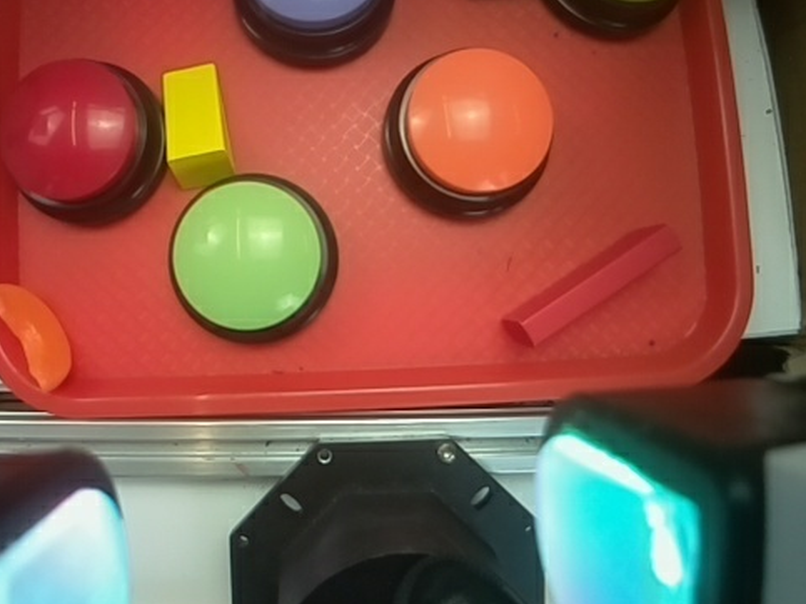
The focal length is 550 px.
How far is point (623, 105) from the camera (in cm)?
29.9
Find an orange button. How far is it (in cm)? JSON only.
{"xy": [471, 127], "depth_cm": 26.1}
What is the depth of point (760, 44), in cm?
31.6
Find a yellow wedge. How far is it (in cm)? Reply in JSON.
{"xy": [197, 124], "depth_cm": 27.8}
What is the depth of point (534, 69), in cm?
29.8
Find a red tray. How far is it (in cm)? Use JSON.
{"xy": [379, 354], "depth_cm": 29.3}
